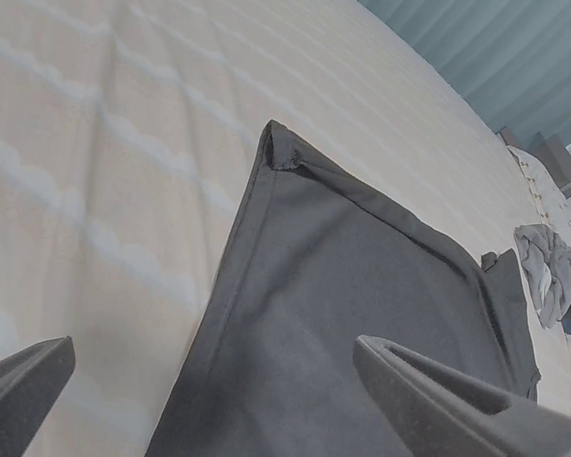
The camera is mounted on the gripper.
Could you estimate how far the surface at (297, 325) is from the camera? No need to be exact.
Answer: 8 inches
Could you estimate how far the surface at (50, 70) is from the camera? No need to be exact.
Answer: 6 inches
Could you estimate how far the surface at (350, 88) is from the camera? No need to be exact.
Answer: 18 inches
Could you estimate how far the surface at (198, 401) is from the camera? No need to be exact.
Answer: 6 inches
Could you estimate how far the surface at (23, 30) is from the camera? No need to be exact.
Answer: 6 inches
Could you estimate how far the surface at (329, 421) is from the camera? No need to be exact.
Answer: 7 inches
